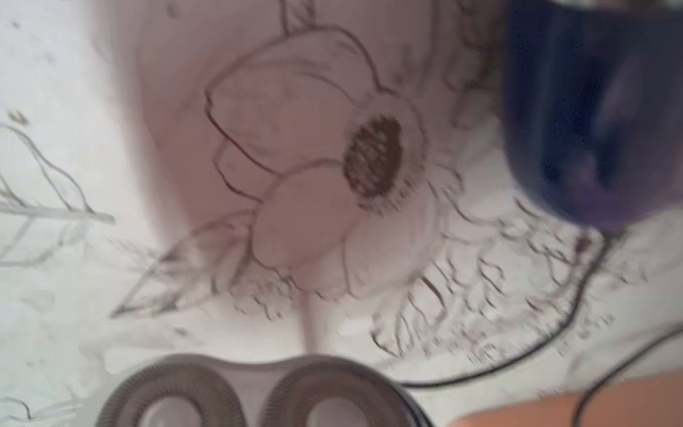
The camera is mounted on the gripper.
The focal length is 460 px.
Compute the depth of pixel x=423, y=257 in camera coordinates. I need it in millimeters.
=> 145 millimeters.
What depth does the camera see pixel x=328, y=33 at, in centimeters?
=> 8.9 centimeters.
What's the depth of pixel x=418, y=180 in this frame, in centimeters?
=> 12.2 centimeters.
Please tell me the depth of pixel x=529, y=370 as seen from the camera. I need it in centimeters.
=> 21.8 centimeters.
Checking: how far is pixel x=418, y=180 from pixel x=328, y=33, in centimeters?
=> 4.6 centimeters.
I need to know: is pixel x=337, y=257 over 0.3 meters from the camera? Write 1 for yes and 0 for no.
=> 0
